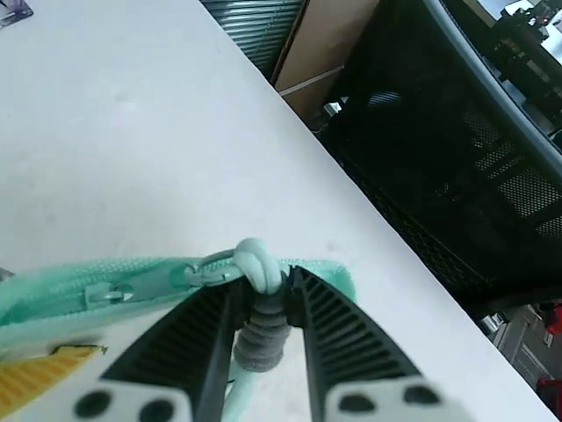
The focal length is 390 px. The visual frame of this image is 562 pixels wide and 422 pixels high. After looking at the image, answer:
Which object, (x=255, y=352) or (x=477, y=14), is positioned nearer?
(x=255, y=352)

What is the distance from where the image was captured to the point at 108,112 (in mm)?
406

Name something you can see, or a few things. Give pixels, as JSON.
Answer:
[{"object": "zip pull cord", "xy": [256, 264]}]

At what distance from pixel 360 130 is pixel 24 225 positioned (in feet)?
1.516

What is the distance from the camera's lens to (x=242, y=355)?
14.1 cm

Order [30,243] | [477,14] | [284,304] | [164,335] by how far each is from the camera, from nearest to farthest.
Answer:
[164,335]
[284,304]
[30,243]
[477,14]

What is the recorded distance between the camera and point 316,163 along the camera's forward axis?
0.512m

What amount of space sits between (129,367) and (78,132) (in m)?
0.354

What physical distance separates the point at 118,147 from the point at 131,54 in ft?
0.446

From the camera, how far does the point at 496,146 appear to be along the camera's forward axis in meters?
0.478

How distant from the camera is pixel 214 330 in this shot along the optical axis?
0.102m

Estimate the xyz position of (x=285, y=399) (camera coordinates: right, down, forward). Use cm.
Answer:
(-0.4, 16.3, 34.4)

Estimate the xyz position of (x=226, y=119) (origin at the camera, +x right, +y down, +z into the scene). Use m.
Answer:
(-0.077, -0.111, 0.479)

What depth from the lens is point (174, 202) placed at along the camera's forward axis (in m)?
0.390

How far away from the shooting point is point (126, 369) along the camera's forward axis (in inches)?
3.40

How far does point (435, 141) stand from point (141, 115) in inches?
14.61

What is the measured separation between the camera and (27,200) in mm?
328

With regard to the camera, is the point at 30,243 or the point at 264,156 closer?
the point at 30,243
